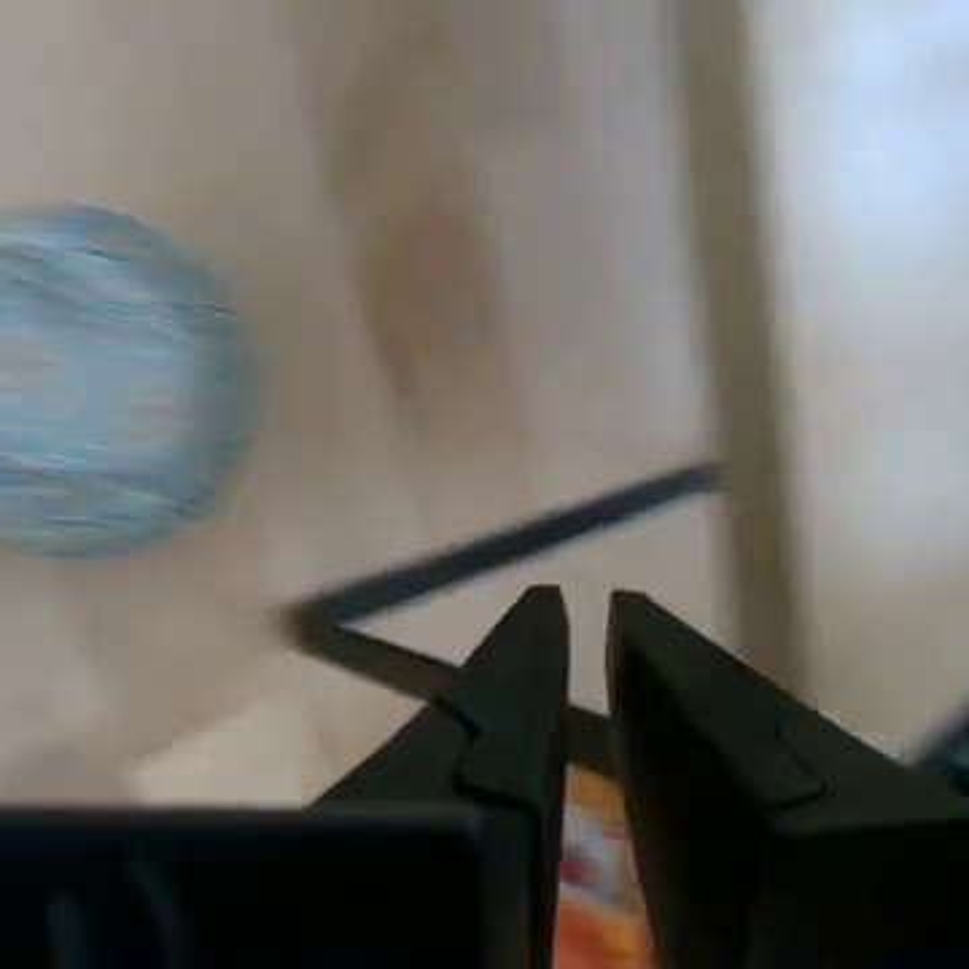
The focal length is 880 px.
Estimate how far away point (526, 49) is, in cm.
26.0
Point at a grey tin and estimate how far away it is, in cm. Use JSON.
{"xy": [55, 383], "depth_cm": 18.2}
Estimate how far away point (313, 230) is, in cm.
21.8
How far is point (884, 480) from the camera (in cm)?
40.9
